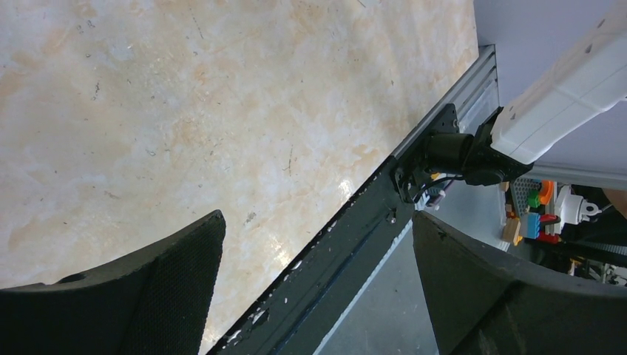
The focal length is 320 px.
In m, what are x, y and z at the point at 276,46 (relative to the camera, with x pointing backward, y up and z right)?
(-0.294, 0.121, -0.039)

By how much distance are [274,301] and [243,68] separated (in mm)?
235

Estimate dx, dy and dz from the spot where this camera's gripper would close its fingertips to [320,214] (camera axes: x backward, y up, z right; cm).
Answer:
(-22.0, -2.4, 0.2)

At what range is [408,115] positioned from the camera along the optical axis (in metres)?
0.468

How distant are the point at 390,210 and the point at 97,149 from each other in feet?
1.186

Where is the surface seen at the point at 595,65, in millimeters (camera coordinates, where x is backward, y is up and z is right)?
(-249, 88, 218)

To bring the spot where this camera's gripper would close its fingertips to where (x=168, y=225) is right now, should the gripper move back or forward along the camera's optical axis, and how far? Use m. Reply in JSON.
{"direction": "forward", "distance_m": 0.101}

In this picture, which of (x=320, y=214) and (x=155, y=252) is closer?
(x=155, y=252)

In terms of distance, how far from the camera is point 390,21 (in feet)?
1.327

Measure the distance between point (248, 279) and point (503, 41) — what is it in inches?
26.00

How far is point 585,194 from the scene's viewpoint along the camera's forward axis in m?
1.246

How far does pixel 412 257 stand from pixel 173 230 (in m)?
0.398

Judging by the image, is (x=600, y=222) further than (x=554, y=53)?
Yes

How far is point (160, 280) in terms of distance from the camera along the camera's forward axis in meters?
0.086

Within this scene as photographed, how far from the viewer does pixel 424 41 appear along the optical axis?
467 millimetres

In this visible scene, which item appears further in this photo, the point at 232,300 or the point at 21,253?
the point at 232,300

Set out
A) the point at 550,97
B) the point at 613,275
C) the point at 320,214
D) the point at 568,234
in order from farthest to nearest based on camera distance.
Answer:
the point at 613,275
the point at 568,234
the point at 320,214
the point at 550,97

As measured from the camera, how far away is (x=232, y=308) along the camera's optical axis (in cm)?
30.4

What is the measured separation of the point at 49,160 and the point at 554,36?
750 millimetres

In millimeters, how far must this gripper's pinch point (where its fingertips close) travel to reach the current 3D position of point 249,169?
161

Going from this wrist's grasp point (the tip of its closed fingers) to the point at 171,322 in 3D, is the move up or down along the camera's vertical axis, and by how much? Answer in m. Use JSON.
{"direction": "down", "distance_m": 0.023}

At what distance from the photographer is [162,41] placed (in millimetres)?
227

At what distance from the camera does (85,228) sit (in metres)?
0.212

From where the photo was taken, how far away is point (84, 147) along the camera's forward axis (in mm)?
205

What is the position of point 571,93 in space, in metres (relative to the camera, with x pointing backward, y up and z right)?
(-0.278, 0.074, 0.222)

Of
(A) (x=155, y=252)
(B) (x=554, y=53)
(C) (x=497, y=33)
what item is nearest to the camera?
(A) (x=155, y=252)

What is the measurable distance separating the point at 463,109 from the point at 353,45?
32.1cm
